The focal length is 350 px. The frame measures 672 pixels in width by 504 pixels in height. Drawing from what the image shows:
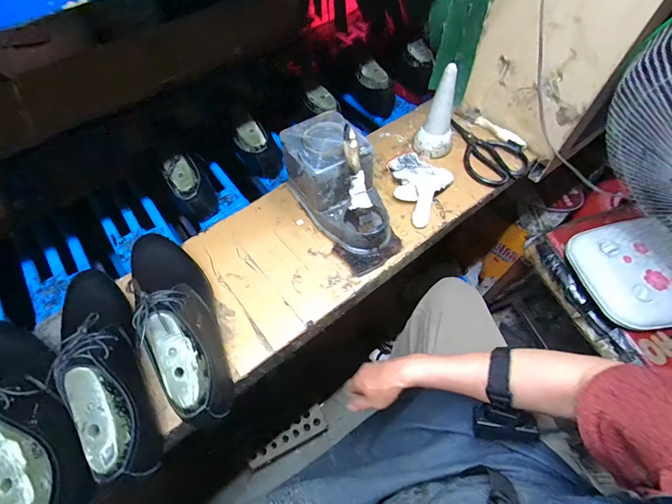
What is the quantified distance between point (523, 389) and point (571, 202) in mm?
840

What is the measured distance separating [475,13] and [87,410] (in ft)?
2.49

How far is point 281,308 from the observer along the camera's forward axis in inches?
18.89

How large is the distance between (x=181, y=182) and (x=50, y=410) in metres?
0.34

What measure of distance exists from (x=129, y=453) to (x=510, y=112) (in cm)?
73.4

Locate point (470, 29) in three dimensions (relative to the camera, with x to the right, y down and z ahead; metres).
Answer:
(0.222, -0.371, 0.595)

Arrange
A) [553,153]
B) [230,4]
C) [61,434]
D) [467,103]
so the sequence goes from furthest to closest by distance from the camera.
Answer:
[230,4] > [467,103] > [553,153] > [61,434]

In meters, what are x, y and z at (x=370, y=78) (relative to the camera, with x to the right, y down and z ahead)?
(0.065, -0.337, 0.684)

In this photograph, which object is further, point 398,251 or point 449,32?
point 449,32

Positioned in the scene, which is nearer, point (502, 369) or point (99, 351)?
point (99, 351)

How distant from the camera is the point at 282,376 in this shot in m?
0.99

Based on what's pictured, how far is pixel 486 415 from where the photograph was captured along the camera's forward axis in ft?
1.44

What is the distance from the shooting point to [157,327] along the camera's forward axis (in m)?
0.37

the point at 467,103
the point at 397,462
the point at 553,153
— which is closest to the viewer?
the point at 397,462

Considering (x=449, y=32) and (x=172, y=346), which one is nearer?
(x=172, y=346)

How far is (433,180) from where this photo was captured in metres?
0.57

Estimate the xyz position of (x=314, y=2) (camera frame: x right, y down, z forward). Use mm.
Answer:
(-57, -617, 867)

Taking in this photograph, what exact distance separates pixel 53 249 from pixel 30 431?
1.154ft

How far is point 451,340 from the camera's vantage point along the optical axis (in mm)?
626

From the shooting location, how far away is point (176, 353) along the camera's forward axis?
1.196 feet

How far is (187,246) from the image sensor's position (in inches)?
21.05

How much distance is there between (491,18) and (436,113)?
15.8 centimetres

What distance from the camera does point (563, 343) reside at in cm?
121.0
